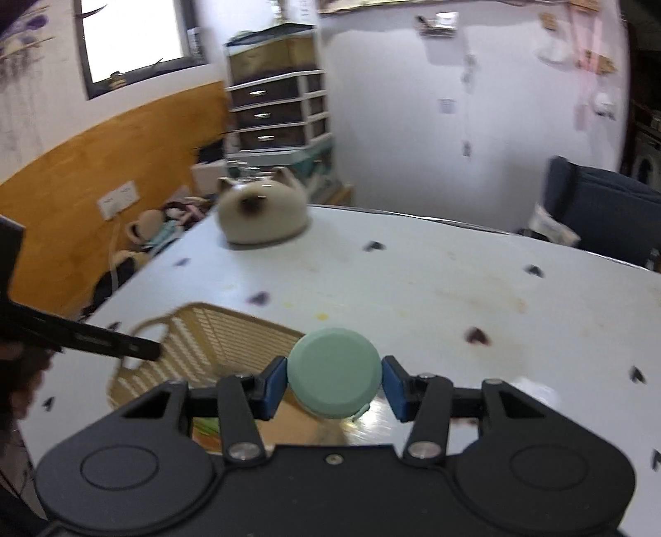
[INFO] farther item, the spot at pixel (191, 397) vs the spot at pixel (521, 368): The spot at pixel (521, 368)
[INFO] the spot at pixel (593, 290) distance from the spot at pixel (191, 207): 1250 mm
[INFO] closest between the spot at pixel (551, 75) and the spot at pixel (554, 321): The spot at pixel (554, 321)
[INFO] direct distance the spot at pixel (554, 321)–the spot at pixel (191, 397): 403 mm
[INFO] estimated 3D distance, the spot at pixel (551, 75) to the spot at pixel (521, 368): 1001 mm
